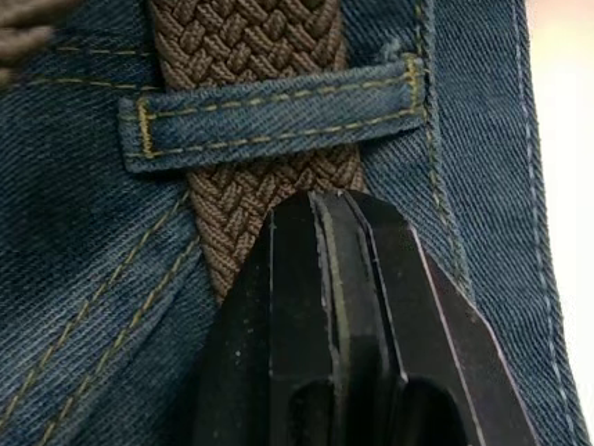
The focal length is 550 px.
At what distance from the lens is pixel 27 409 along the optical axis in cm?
8.1

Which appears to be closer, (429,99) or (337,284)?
(337,284)

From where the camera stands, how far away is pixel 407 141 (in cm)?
9.6

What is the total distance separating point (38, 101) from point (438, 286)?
0.216 feet

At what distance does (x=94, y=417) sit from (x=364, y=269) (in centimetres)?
4.8

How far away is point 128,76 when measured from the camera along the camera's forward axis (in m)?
0.09

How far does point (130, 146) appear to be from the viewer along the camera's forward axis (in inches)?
3.57

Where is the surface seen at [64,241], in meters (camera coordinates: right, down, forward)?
(-0.037, 0.003, 0.089)

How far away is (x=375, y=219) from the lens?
0.07 metres

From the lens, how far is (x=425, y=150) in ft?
0.32

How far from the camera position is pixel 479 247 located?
0.10m

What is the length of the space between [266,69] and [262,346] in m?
0.05

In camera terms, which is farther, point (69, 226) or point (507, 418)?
point (69, 226)

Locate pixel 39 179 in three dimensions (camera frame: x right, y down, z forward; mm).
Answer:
(-41, -7, 87)

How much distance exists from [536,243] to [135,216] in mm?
73

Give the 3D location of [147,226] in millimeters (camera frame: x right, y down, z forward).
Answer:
(-25, 1, 93)

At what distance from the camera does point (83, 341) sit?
0.279 ft

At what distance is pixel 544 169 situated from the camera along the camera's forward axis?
0.11m

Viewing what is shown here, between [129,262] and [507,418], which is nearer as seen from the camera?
[507,418]

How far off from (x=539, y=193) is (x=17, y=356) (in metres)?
0.09

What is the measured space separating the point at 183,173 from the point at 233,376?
4.6 cm
